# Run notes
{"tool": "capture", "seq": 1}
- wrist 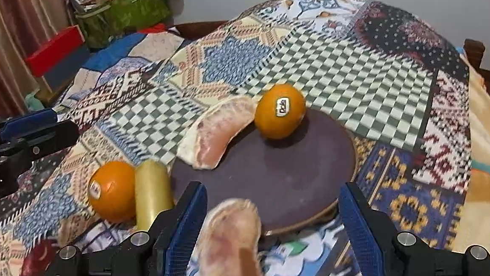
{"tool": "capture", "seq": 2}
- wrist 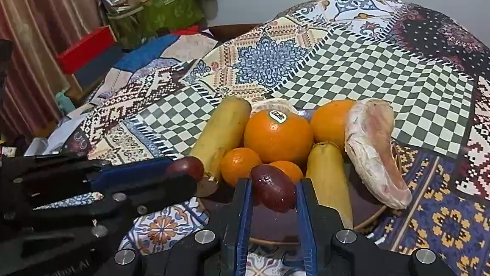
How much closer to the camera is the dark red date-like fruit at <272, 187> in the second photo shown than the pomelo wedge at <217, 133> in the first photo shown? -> 18 cm
